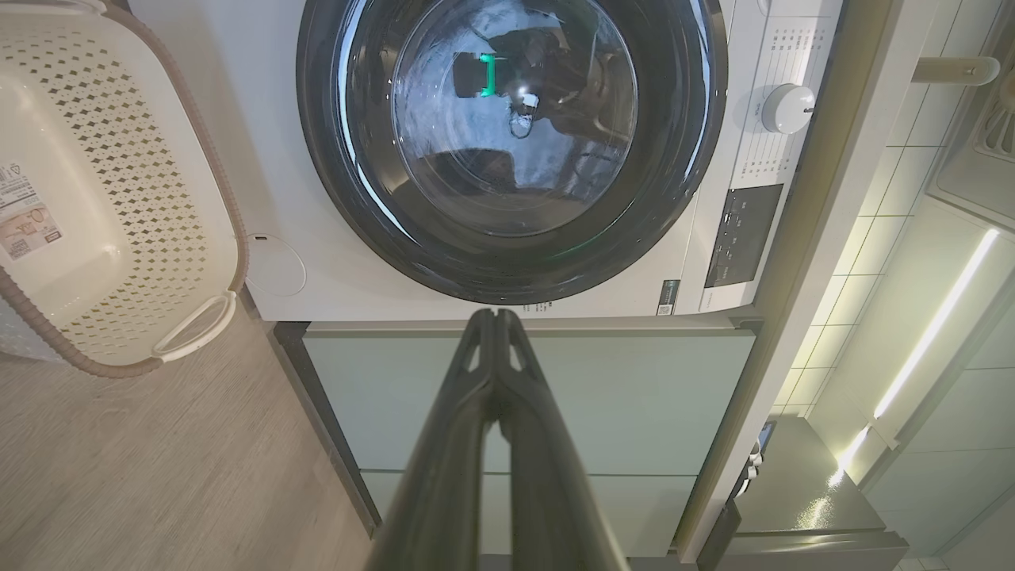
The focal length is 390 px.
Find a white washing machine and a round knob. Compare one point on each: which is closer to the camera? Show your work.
White washing machine: at (519, 153), depth: about 50.6 cm
Round knob: at (787, 112), depth: about 44.3 cm
Depths: 44.3 < 50.6
Closer to the camera: round knob
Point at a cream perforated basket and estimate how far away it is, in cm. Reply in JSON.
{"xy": [124, 252], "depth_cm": 44.8}
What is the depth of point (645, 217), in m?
0.498
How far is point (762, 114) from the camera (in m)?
0.454
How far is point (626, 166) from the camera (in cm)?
49.4
